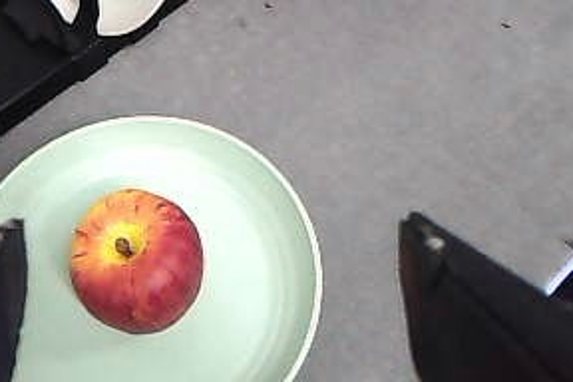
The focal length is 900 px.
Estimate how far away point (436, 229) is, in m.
0.13
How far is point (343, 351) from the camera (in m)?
0.50
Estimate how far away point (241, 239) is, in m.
0.53
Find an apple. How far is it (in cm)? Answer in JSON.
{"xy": [134, 243], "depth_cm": 46.5}
